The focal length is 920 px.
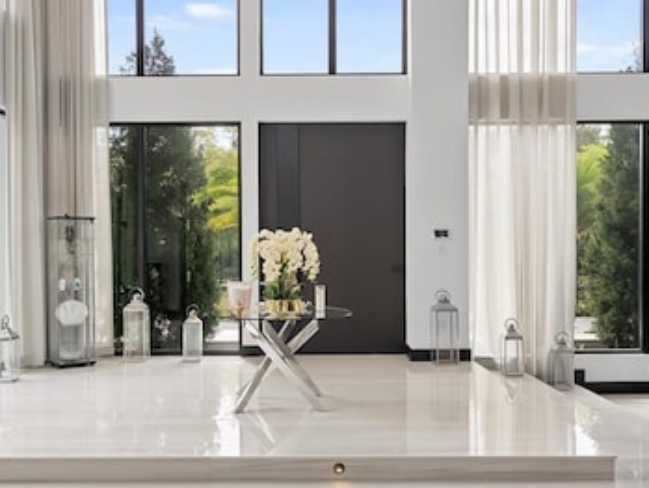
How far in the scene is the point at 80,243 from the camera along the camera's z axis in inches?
332

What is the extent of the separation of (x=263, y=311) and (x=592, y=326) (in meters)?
4.42

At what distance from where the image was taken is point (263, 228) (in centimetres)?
915

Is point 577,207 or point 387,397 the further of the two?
point 577,207

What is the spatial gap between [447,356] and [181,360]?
2.55 metres

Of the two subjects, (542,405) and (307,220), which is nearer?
(542,405)

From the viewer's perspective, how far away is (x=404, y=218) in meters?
9.27

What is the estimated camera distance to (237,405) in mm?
6098

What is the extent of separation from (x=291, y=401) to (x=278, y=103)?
3.64 m

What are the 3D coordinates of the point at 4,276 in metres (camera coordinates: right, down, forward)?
(-2.92, 0.30, 8.29)

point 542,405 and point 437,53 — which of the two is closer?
point 542,405

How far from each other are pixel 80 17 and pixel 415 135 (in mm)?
3428

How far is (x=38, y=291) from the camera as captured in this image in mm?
8502

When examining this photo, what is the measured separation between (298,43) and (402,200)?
6.19ft

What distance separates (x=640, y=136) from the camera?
367 inches

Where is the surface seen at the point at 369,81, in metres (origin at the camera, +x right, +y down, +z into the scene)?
(0.44, -1.61, 9.18)

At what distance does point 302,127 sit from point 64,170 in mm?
2371

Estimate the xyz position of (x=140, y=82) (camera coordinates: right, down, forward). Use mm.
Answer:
(-1833, -1600, 9116)

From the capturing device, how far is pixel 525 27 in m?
8.99

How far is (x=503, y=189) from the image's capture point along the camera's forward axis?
898 centimetres

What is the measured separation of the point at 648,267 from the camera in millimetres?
9297
